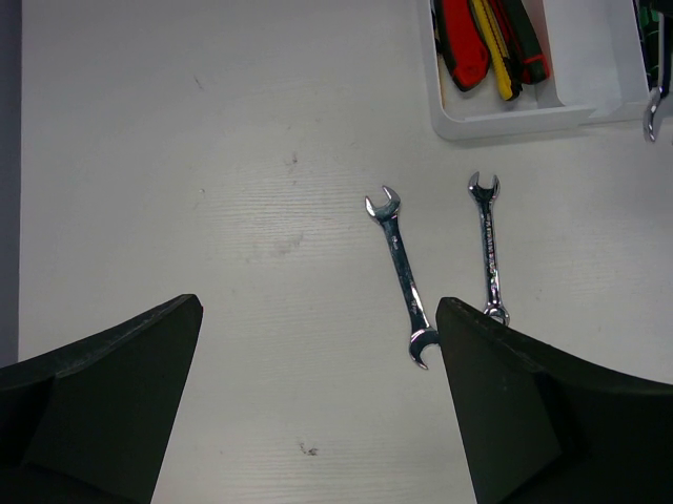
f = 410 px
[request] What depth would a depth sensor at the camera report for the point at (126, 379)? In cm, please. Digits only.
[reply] 9.8
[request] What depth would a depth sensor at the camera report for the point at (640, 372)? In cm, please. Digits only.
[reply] 35.9
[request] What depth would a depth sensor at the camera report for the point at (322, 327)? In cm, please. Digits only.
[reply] 38.2
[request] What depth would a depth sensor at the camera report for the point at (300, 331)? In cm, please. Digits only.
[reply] 38.3
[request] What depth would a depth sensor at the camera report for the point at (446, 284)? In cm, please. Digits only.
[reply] 38.0
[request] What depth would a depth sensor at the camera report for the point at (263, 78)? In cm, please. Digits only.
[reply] 41.6
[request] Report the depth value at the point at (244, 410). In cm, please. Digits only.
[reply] 37.8
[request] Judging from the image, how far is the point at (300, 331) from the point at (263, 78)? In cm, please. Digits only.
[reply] 25.7
